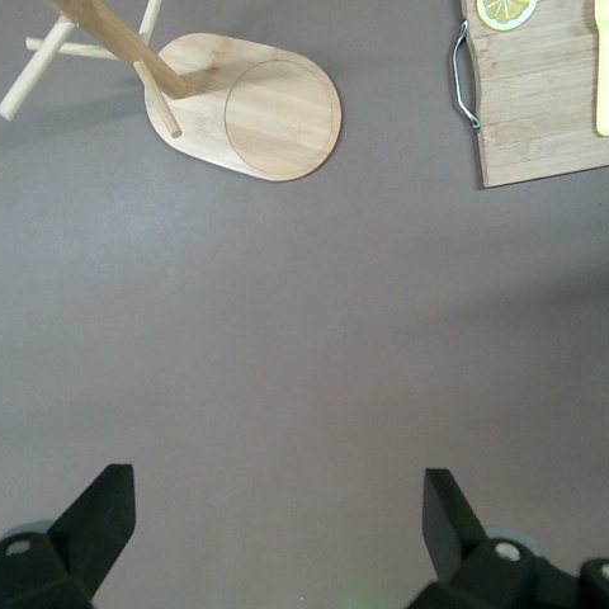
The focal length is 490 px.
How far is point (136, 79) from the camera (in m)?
0.55
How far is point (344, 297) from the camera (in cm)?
58.3
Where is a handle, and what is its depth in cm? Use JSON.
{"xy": [607, 81], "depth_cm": 51.1}
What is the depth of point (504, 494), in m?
0.62
